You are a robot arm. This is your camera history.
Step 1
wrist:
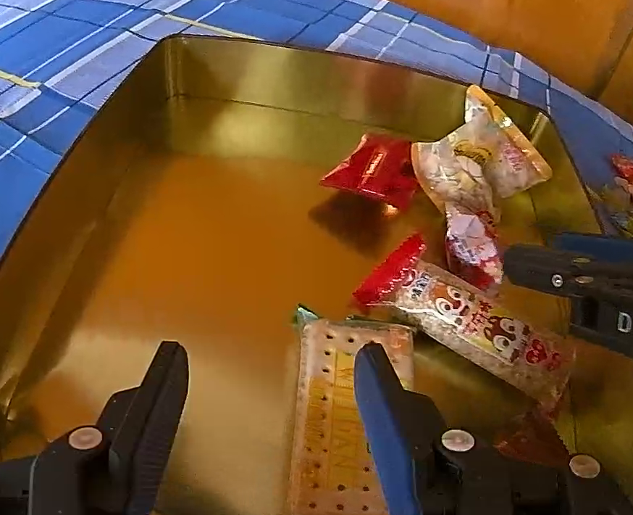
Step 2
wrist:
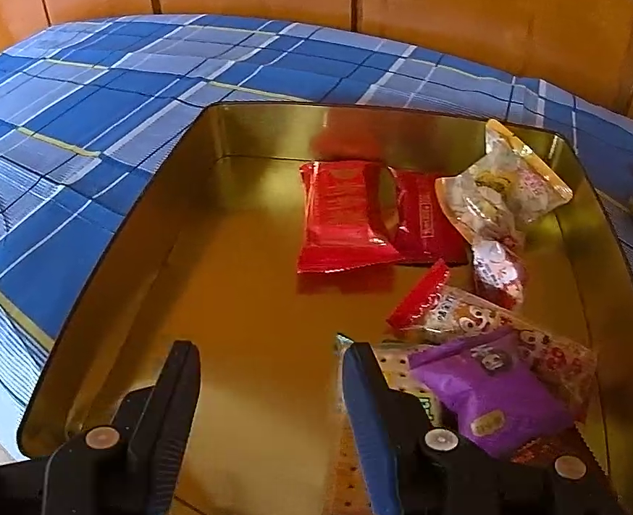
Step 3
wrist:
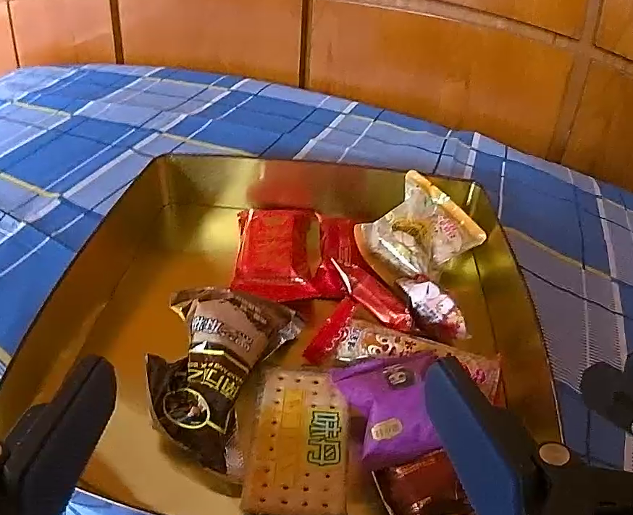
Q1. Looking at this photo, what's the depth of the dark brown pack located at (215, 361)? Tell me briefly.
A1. I'd estimate 213 mm.

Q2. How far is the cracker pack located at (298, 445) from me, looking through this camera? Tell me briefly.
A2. That's 204 mm.

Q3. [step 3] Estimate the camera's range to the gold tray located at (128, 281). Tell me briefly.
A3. 303 mm, roughly.

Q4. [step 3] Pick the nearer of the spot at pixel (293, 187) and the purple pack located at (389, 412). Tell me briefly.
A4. the purple pack located at (389, 412)

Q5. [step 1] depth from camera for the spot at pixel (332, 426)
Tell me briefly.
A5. Maybe 162 mm.

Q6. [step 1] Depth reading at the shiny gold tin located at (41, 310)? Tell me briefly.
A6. Maybe 178 mm.

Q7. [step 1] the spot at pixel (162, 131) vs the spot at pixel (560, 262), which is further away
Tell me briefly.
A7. My answer is the spot at pixel (162, 131).

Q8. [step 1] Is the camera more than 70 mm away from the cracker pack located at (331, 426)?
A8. Yes.

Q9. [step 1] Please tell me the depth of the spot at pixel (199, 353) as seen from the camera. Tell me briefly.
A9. Maybe 190 mm.

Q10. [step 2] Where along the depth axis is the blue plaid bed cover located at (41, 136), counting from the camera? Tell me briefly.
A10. 387 mm or so.

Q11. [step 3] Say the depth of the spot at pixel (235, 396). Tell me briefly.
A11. 211 mm, roughly.

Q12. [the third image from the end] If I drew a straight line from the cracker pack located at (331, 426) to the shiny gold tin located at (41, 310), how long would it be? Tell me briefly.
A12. 140 mm

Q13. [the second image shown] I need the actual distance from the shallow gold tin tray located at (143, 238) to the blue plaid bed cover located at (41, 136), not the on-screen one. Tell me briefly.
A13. Somewhere around 260 mm.

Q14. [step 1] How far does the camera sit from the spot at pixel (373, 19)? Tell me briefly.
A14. Close to 422 mm.

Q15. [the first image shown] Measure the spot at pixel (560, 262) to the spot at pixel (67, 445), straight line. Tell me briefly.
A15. The distance is about 173 mm.

